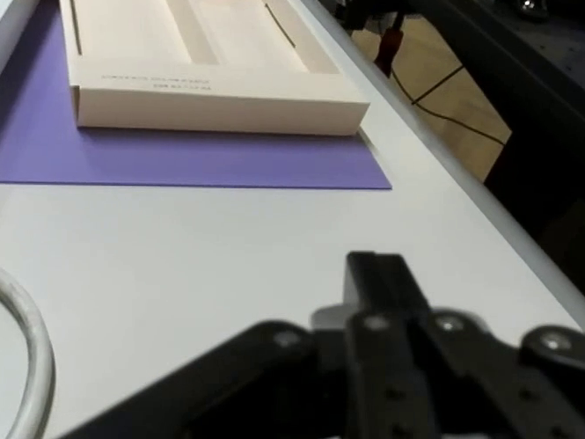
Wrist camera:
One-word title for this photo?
Workspace
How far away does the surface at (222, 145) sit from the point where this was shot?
About 38.4 centimetres.
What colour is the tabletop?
White or pale grey
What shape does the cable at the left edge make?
It bends in a curved arc.
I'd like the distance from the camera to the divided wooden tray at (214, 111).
About 37.8 centimetres.
